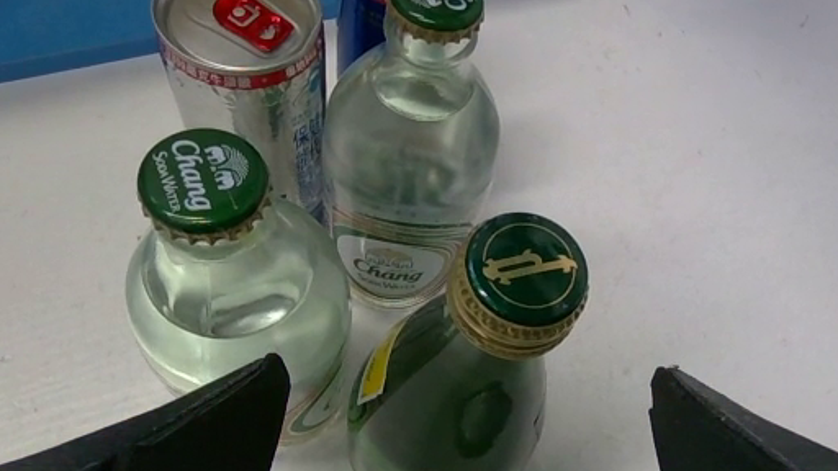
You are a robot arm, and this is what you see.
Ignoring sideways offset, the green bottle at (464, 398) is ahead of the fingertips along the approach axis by 7 millimetres.
